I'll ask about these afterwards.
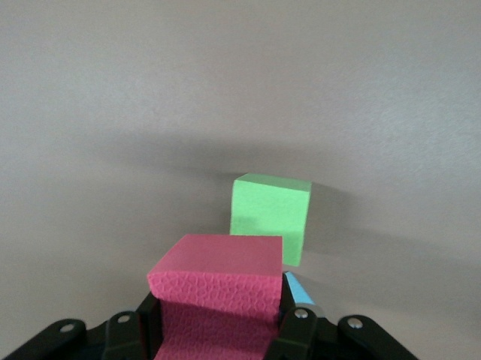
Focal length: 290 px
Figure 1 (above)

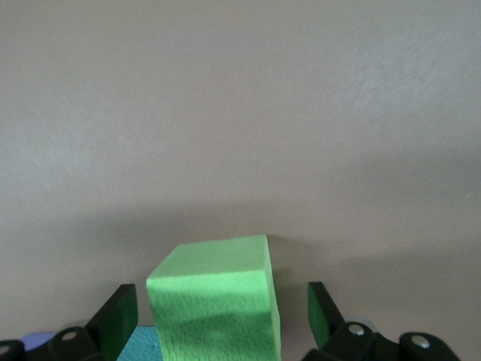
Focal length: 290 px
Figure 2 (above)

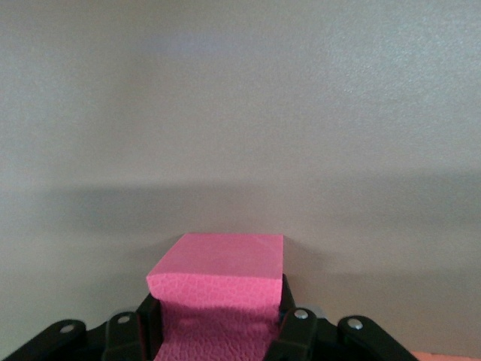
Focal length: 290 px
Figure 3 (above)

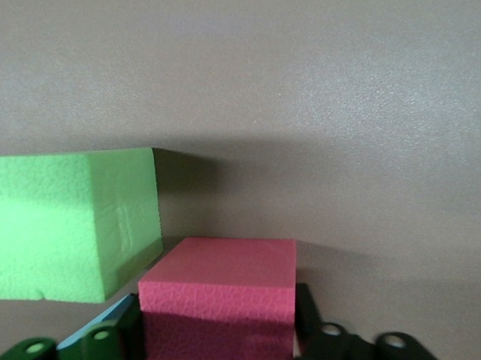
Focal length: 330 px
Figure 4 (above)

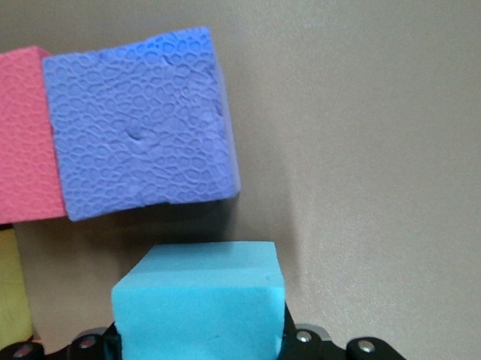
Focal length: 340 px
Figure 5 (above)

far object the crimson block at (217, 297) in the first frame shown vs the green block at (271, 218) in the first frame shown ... the green block
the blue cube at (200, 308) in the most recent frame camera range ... 0.109 metres
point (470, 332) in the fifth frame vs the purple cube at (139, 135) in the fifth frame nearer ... the purple cube at (139, 135) in the fifth frame
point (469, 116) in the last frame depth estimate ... 0.169 metres
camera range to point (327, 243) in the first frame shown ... 0.273 metres
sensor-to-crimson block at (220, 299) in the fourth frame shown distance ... 0.122 metres
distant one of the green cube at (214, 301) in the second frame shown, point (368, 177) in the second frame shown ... point (368, 177) in the second frame shown
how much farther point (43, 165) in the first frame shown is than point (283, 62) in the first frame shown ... 0.085 metres
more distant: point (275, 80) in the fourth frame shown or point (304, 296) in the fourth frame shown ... point (275, 80) in the fourth frame shown
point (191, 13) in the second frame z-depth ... 0.182 metres
